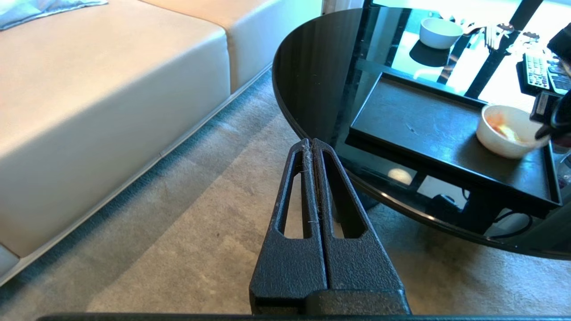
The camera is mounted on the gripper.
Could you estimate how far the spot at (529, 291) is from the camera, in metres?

0.813 m

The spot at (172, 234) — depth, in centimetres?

88.4 cm

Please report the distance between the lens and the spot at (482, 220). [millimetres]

445 mm

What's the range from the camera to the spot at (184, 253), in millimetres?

846 mm

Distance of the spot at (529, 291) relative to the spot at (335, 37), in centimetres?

91.2 cm

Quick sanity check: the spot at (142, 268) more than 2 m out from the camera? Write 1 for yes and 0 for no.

0

